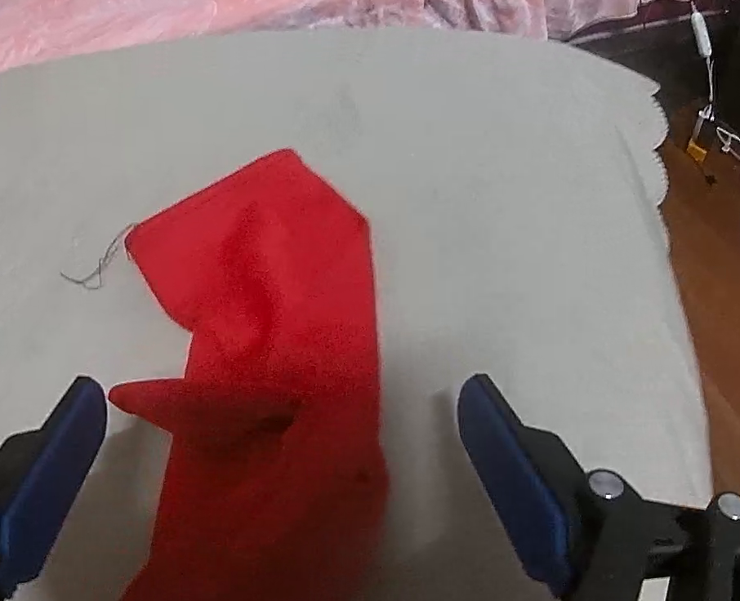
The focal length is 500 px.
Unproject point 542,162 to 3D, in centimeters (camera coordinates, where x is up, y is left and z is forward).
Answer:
(5.9, -7.9, 20.8)

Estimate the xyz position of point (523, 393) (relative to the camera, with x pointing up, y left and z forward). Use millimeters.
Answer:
(-29, -47, 146)

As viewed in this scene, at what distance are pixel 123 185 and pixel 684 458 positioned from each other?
0.806 feet

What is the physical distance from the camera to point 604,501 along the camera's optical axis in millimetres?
73

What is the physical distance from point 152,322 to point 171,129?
11.6 cm

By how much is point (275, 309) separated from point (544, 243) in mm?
103

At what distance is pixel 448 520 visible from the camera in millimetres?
124

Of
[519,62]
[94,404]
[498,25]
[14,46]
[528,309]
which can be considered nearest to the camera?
[94,404]

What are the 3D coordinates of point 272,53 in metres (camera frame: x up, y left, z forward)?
(0.142, 0.053, 0.260)

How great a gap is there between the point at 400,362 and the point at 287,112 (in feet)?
0.460

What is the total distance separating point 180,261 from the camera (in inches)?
6.64

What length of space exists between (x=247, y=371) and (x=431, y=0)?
638mm

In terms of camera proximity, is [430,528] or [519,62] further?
[519,62]

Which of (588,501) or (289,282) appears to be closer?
(588,501)

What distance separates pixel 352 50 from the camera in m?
0.259

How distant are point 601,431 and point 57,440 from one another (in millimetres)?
143

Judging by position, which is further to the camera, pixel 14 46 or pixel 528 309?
pixel 14 46

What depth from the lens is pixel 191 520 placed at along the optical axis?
0.381ft

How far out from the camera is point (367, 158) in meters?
0.207

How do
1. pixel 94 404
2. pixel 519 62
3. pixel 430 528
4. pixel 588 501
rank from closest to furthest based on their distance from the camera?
pixel 588 501, pixel 94 404, pixel 430 528, pixel 519 62

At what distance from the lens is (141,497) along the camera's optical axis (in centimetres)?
12.5

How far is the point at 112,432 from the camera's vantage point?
0.444 feet

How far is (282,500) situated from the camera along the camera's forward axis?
0.359ft
